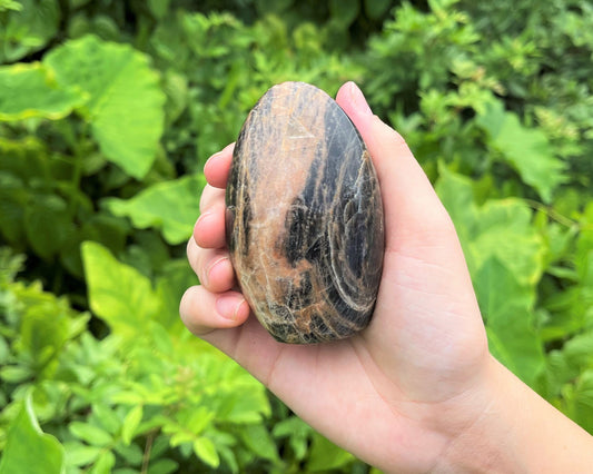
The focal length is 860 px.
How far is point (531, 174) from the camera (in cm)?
110.3
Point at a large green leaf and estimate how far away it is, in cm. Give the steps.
Location: (115, 98)
Edges: (80, 39), (151, 165)
Span in pixels = √((151 - 80)² + (165 - 39)²) = 145 px
True span ≈ 18.0 cm
Depth = focal length · true span / span in pixels = 860 · 18.0 / 145 = 106.8 cm
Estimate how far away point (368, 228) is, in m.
0.69
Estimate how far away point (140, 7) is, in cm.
137.7
